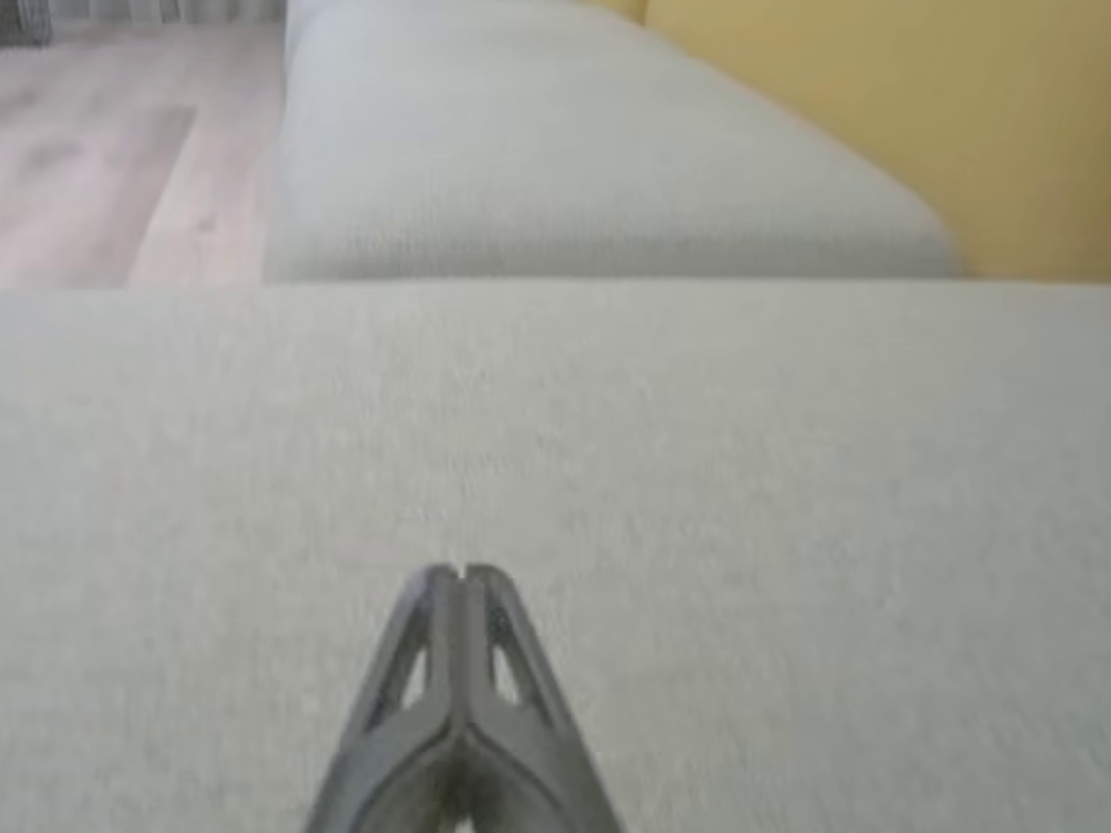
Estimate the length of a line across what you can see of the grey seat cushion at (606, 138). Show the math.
Real span ≈ 52.6 cm
Edge pixels: (280, 141), (829, 137)
Span in the image = sqrt((829 - 280)^2 + (141 - 137)^2) = 549 px
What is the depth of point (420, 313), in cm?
43.6
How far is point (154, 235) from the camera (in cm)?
150.9
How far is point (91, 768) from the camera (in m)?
0.223
